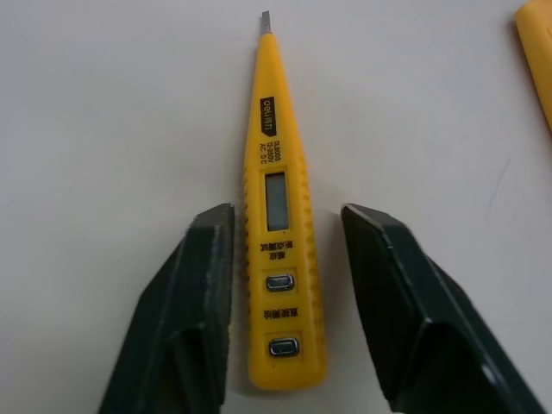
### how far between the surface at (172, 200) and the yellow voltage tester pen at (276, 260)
3.8 cm

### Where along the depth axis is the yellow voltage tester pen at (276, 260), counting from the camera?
8.9 cm

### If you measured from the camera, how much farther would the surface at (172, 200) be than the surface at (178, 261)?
2.8 cm

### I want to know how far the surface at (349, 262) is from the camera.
9.8 cm

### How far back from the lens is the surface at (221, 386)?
7.8 cm

